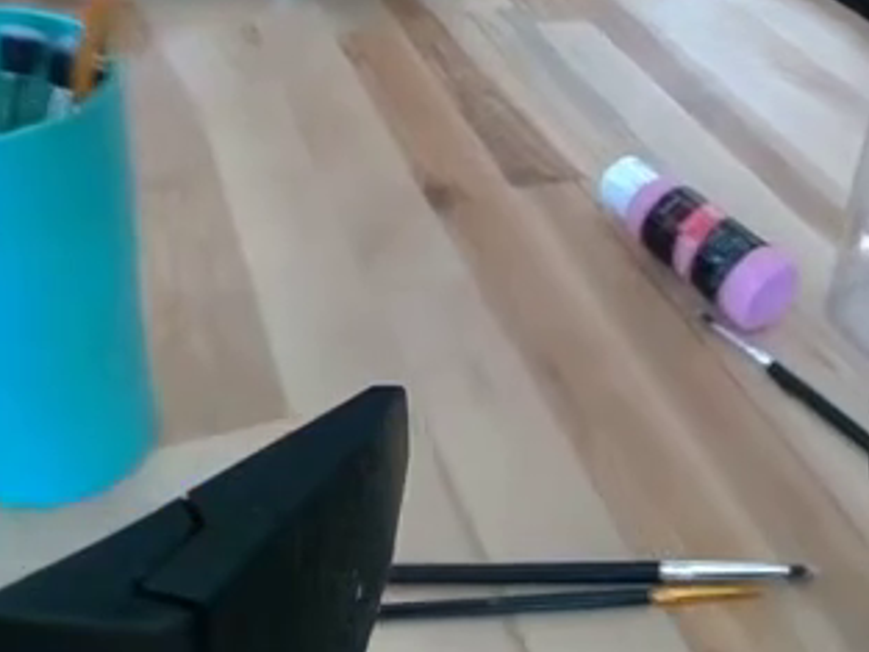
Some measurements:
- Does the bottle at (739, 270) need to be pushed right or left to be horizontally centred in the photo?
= left
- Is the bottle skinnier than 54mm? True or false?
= True.
